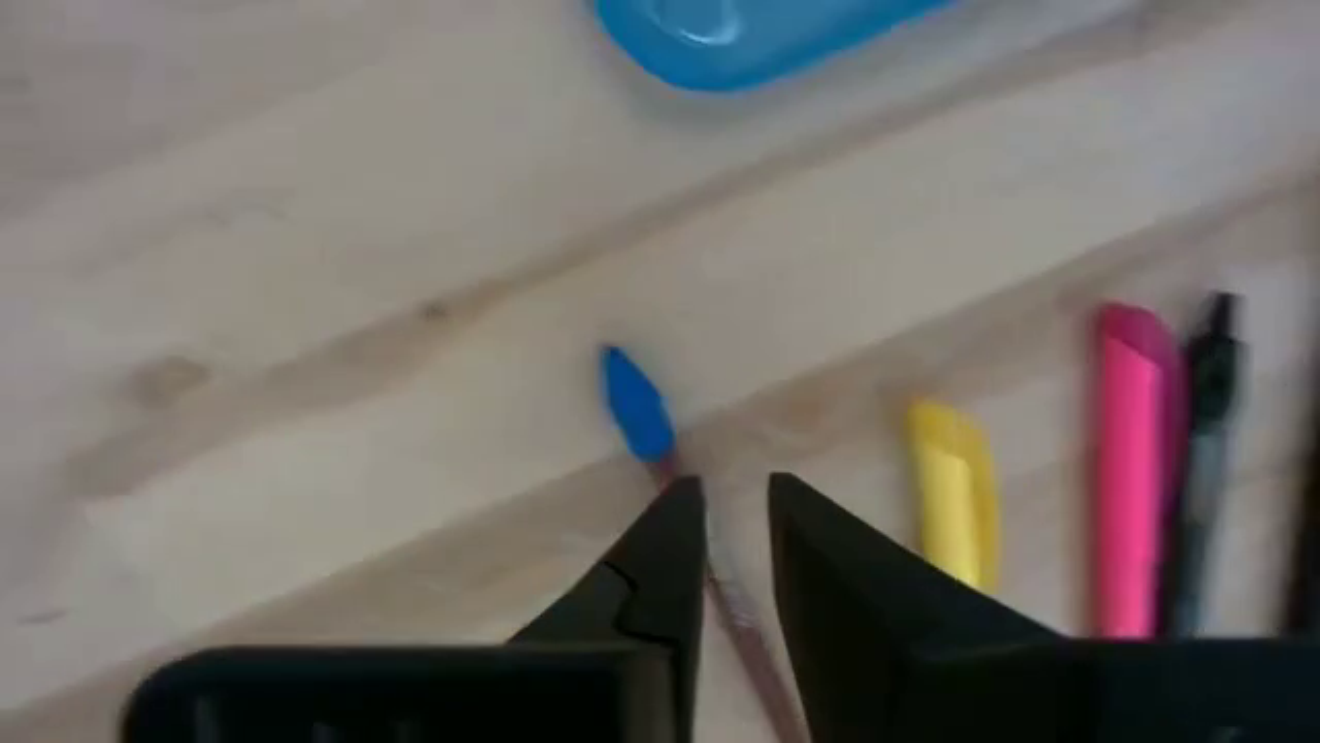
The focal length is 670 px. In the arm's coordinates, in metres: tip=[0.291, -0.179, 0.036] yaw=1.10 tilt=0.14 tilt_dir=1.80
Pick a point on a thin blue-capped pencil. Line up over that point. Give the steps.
Thin blue-capped pencil: pixel (642, 405)
Where the gripper would land: (689, 415)
Gap right in the picture ≈ -0.011 m
Gap up in the picture ≈ 0.004 m
Picture right, in the arm's axes = (cos(yaw), sin(yaw)) = (cos(1.10), sin(1.10)) = (0.454, 0.891)
Picture up, in the arm's axes = (-sin(yaw), cos(yaw)) = (-0.891, 0.454)
Move = gap right × picture right + gap up × picture up = -0.011 × (0.454, 0.891) + 0.004 × (-0.891, 0.454) = (-0.009, -0.008) m
Goal = tip + move = (0.291, -0.179) + (-0.009, -0.008) = (0.282, -0.187) m
Length of the move = √((-0.009)² + (-0.008)²) = 0.012 m
Lined up to begin with (within 0.02 m)? 0.012 < 0.02, so yes
